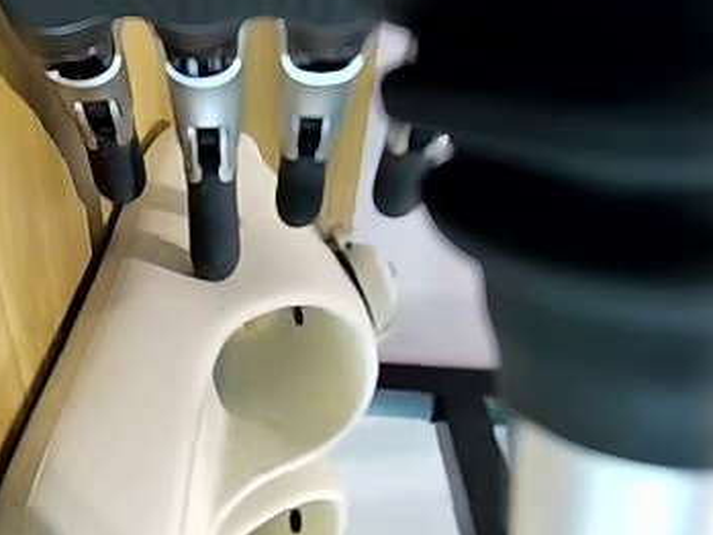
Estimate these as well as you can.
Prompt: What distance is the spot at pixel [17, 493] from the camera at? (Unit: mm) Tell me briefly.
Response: Somewhere near 152 millimeters.

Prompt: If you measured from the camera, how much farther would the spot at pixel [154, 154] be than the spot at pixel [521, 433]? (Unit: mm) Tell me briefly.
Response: Something like 132 millimeters.

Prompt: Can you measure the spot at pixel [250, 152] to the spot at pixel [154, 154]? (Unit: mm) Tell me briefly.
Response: approx 39 millimeters

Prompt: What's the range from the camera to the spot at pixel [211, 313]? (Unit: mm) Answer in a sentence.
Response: It's about 187 millimeters away.

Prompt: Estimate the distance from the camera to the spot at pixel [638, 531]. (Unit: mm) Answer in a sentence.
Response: It's roughly 121 millimeters from the lens.

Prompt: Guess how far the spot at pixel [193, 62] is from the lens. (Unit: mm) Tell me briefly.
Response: Roughly 109 millimeters from the viewpoint.

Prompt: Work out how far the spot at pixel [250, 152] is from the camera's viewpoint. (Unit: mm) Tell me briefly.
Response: Somewhere near 249 millimeters.

